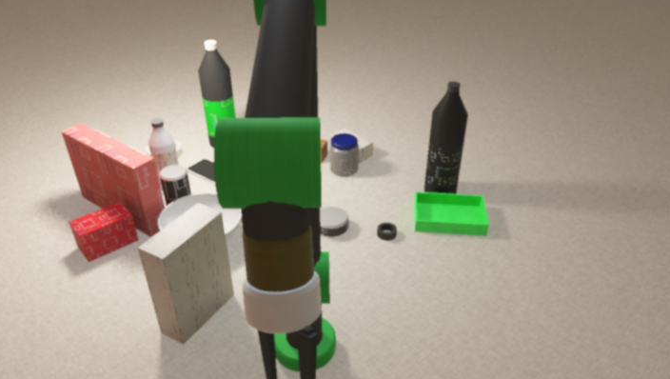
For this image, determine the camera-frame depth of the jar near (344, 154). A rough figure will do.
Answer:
It's 1.5 m away.
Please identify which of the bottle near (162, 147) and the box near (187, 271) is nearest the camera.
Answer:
Pretty sure it's the box.
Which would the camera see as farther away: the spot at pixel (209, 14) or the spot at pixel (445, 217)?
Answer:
The spot at pixel (209, 14) is farther.
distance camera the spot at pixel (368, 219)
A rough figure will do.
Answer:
Estimated at 1.4 m.
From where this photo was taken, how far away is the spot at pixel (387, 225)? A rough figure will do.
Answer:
Approximately 1.4 m.
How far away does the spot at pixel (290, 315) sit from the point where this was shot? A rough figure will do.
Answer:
0.6 m from the camera.
